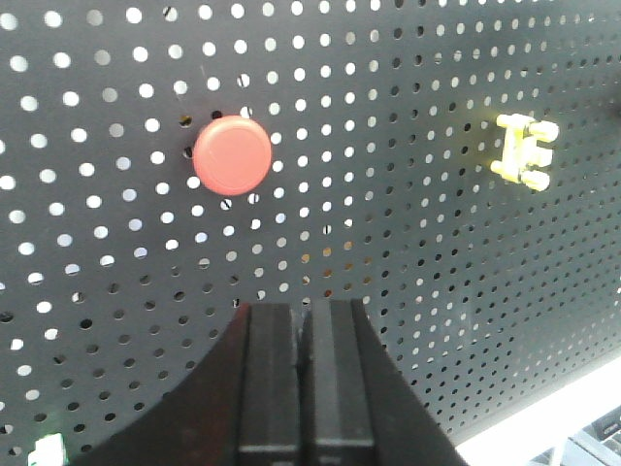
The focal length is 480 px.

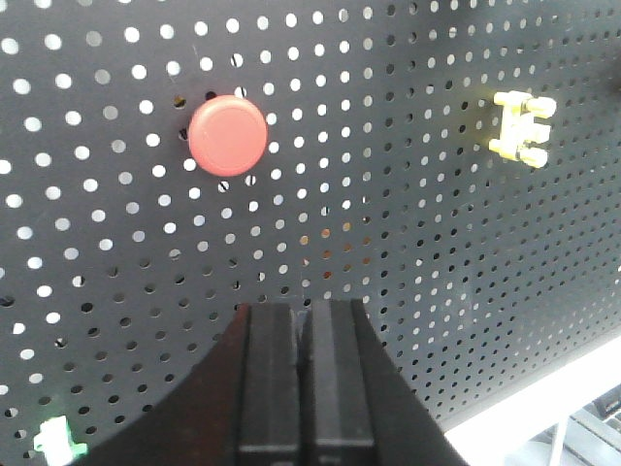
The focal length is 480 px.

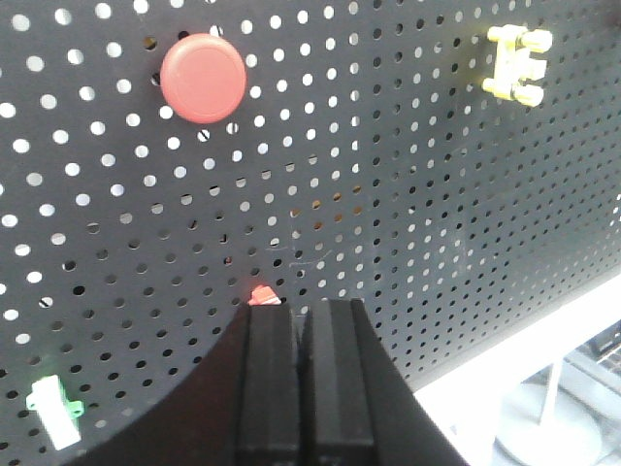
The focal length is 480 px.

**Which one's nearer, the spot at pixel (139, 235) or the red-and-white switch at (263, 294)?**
The spot at pixel (139, 235).

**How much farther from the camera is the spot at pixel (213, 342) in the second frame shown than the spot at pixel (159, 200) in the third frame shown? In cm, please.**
4.1 cm.

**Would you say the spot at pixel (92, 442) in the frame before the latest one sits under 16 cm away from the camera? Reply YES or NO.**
NO.

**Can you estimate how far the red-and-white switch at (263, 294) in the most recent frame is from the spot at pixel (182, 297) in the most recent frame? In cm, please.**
~5.0 cm.

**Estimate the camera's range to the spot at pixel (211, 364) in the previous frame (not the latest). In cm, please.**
~8.3 cm.

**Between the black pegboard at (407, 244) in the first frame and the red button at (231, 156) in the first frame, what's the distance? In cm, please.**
~15.9 cm.

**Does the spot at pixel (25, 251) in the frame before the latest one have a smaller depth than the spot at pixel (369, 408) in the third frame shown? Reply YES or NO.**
NO.

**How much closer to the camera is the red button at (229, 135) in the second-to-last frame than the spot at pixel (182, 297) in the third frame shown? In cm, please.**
5.4 cm.

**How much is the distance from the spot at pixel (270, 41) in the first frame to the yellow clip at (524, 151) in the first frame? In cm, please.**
~17.7 cm.

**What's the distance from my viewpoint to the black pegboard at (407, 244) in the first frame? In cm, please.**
~33.2 cm.

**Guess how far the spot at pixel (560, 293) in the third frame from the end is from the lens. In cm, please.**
~45.2 cm.

